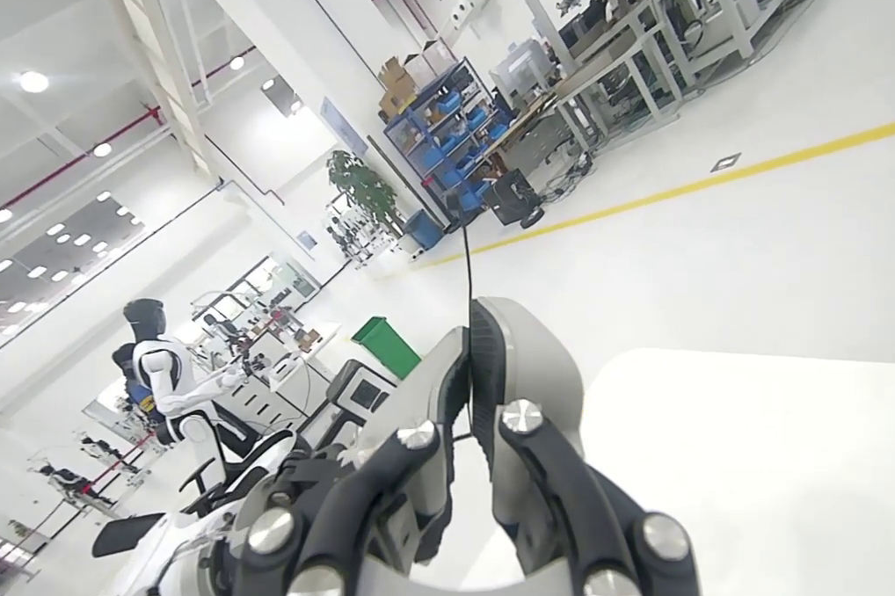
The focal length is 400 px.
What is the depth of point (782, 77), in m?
2.39
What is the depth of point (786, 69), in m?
2.43
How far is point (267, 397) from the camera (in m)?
2.61
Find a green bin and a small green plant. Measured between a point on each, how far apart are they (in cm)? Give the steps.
Green bin: pixel (377, 335), depth: about 255.5 cm
Small green plant: pixel (350, 174), depth: about 518.7 cm
Gap in the image plane: about 227.7 cm
Depth gap = 518.7 - 255.5 = 263.2 cm
Straight-line distance = sqrt(gap in the image plane^2 + depth gap^2) = sqrt(227.7^2 + 263.2^2) = 348.0 cm
